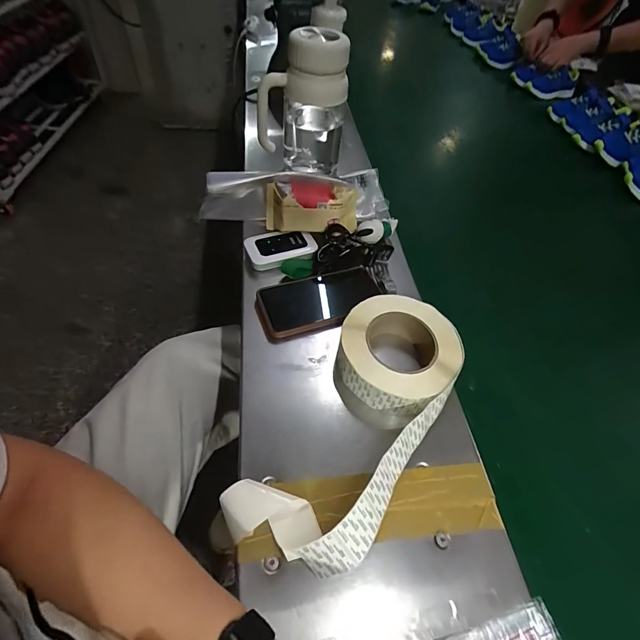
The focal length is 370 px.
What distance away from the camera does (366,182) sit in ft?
1.923

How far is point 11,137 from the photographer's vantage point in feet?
4.673

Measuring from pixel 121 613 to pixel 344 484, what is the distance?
0.190m

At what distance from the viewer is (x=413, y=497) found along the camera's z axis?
1.158ft

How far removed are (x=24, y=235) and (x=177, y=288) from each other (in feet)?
2.056

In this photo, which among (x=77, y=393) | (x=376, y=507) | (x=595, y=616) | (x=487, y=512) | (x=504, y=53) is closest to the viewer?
(x=376, y=507)

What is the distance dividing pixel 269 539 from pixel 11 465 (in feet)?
0.653

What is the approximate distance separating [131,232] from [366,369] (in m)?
1.436

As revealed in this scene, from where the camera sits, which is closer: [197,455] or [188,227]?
[197,455]

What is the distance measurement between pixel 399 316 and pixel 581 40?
1241mm

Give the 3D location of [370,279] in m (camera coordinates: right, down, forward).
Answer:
(0.070, -0.056, 0.525)

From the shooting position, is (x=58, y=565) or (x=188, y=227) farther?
(x=188, y=227)

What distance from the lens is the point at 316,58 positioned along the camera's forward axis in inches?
21.39

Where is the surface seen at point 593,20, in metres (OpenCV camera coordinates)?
(1.263, -1.383, 1.720)

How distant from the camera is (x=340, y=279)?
0.522 metres

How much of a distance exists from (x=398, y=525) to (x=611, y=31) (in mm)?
1461

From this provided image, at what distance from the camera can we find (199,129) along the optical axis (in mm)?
1991

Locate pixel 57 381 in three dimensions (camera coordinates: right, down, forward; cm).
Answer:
(-78.9, 18.5, 111.9)

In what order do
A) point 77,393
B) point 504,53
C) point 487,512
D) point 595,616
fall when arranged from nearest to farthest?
point 487,512
point 595,616
point 77,393
point 504,53

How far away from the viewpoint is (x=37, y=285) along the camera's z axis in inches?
53.26

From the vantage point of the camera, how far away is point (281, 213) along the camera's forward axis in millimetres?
533

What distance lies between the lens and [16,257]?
1.366m

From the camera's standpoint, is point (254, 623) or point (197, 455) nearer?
point (254, 623)
